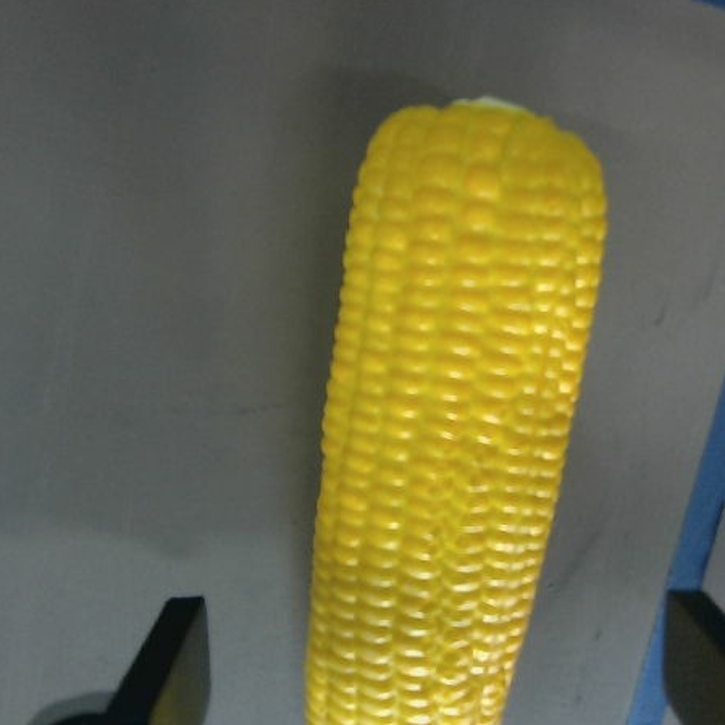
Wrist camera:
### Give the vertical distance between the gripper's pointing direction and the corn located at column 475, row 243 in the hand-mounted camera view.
0.078 m up

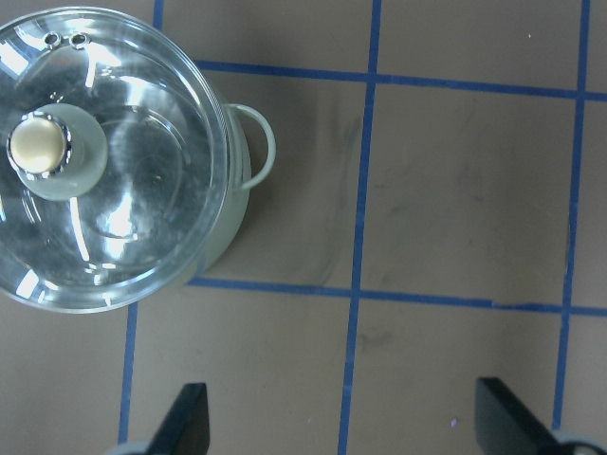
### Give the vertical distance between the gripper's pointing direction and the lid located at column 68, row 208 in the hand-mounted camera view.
0.053 m up

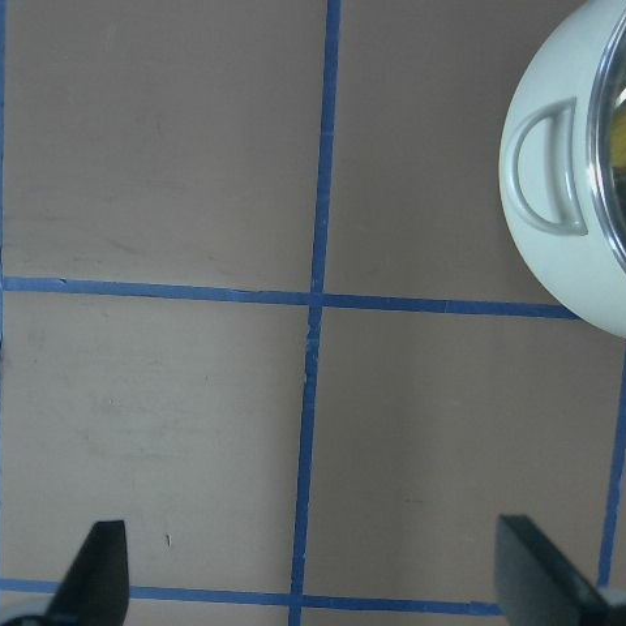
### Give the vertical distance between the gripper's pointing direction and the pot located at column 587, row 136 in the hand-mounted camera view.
0.133 m up

